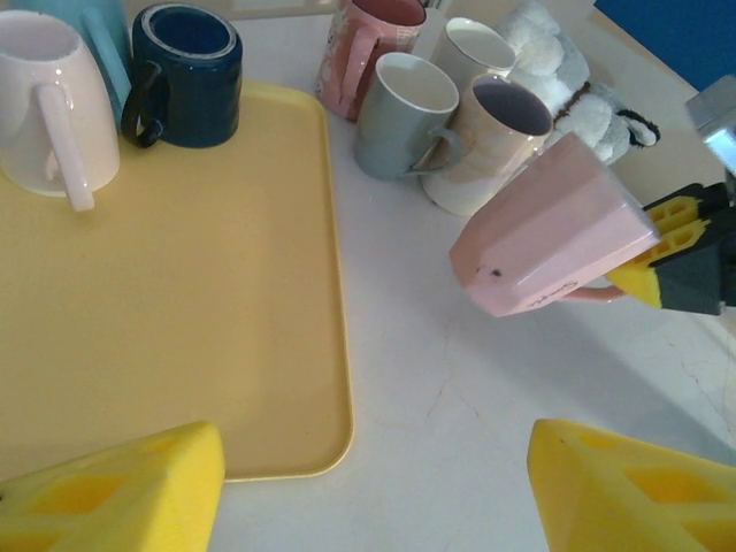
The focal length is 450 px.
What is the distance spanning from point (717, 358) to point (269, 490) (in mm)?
500

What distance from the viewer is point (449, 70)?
18.05 inches

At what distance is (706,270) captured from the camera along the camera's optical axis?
0.260 m

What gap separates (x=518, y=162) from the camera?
0.414 meters

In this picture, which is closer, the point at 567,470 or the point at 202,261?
the point at 567,470

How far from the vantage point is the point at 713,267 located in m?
0.258

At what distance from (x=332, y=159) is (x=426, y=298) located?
17.4cm

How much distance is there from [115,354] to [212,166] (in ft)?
0.614

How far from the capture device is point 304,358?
332 millimetres

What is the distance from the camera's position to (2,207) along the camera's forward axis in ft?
1.040

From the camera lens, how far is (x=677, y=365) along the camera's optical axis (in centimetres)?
47.0

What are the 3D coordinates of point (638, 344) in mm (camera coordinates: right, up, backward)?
(281, -72, -467)

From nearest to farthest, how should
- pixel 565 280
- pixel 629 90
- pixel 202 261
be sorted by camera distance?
1. pixel 565 280
2. pixel 202 261
3. pixel 629 90

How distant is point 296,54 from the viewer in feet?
1.775

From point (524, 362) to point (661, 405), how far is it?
153mm

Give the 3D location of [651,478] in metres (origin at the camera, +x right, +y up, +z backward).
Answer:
(0.044, -0.032, -0.070)

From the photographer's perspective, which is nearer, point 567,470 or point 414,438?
point 567,470

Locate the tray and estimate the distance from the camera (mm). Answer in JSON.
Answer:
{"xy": [173, 334], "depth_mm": 311}
